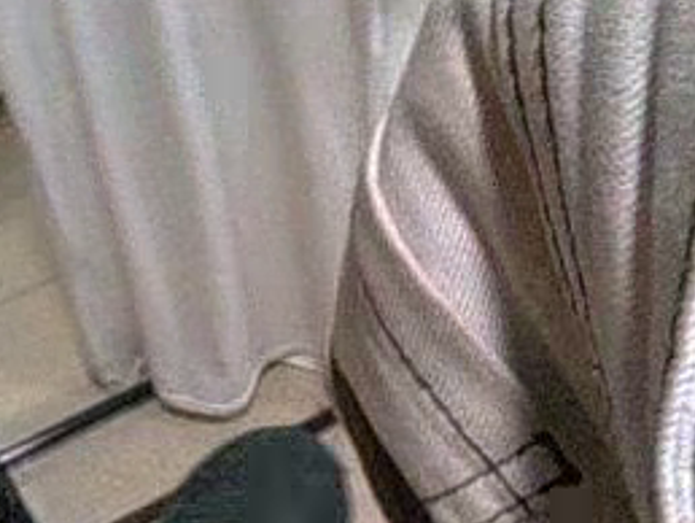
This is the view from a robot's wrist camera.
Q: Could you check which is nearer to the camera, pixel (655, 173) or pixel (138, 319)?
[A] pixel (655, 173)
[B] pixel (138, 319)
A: [A]
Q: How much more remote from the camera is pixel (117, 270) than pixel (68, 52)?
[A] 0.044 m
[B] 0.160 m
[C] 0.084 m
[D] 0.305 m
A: [B]
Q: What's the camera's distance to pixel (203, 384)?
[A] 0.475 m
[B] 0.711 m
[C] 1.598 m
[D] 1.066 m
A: [D]
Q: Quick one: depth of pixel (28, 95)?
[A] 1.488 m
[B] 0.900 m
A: [B]
